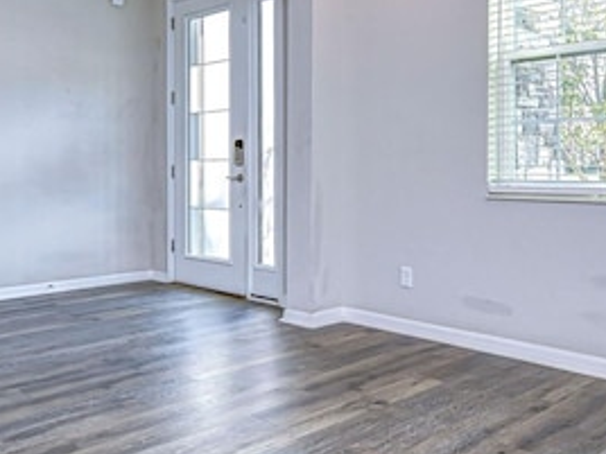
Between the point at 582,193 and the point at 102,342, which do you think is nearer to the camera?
the point at 582,193

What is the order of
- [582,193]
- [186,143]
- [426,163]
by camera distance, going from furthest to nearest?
[186,143], [426,163], [582,193]

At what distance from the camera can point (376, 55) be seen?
4.49 metres

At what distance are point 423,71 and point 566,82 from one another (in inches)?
35.2

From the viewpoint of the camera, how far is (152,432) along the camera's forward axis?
9.70 ft

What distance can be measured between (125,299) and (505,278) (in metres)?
2.95

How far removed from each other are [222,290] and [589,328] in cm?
297

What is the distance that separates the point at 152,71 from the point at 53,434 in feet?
13.1

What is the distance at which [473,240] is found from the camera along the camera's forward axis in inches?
161

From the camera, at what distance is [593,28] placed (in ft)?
11.4

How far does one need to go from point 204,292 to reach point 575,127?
3.29m

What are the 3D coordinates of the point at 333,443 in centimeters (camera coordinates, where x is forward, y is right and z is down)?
(284, 12, 80)

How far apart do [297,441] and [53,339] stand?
213 centimetres

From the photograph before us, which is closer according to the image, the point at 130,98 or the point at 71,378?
the point at 71,378

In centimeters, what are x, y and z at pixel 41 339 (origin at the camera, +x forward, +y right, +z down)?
(440, -156, 65)

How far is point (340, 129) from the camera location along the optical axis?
4.68 meters

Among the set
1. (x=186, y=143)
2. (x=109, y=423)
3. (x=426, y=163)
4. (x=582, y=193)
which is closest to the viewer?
(x=109, y=423)

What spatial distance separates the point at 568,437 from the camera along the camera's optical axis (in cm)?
290

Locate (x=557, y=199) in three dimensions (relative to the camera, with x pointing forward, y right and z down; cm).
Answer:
(369, 131, -15)

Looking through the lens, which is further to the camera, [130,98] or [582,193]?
[130,98]

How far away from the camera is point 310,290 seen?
4723 mm

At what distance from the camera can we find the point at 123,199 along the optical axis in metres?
6.23

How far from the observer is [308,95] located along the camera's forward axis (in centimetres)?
456
